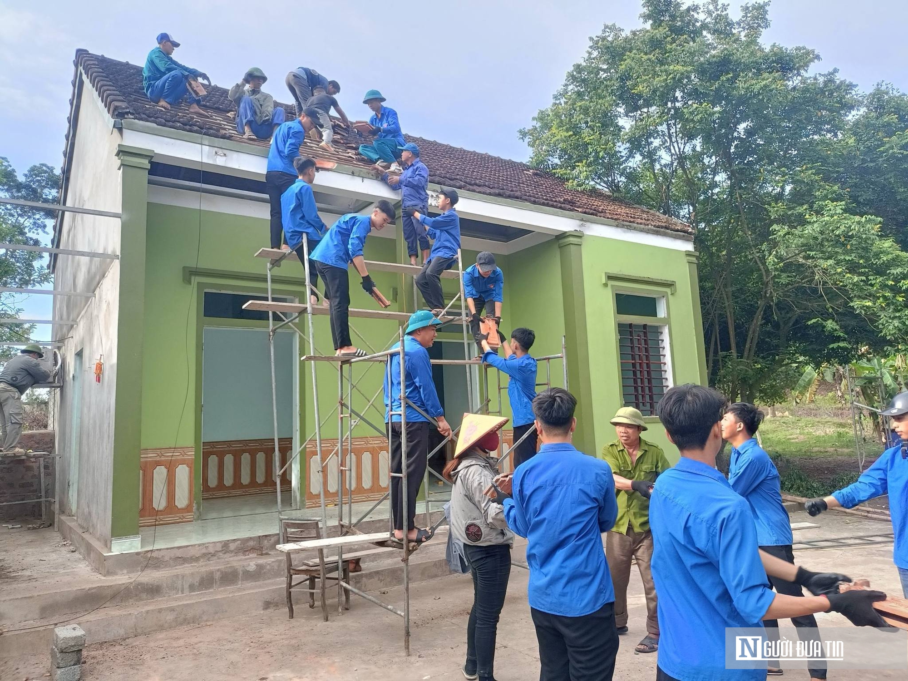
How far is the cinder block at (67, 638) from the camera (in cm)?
387.5
